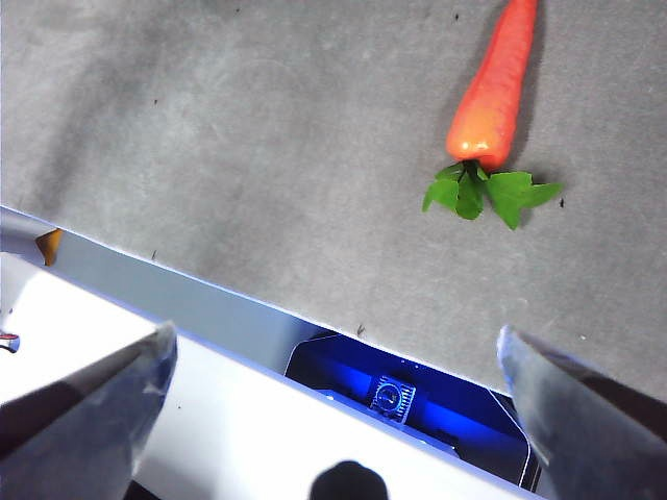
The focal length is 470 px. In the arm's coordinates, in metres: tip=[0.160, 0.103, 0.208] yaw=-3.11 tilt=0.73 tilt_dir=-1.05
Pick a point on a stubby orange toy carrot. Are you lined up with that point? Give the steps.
Stubby orange toy carrot: pixel (480, 135)
Where the gripper would land if lowered vertically: (455, 359)
Error right in the image ≈ 0.030 m
Error up in the image ≈ 0.137 m
Image right, in the arm's axes = (cos(yaw), sin(yaw)) = (cos(-3.11), sin(-3.11)) = (-1.000, -0.032)
Image up, in the arm's axes = (-sin(yaw), cos(yaw)) = (0.032, -1.000)
Move = error right × image right + error up × image up = 0.030 × (-1.000, -0.032) + 0.137 × (0.032, -1.000) = (-0.026, -0.138) m
Target = tip + move = (0.160, 0.103) + (-0.026, -0.138) = (0.134, -0.035) m
Length of the move = √((-0.026)² + (-0.138)²) = 0.140 m
Lined up (within 0.02 m)? 0.140 ≥ 0.02, so no
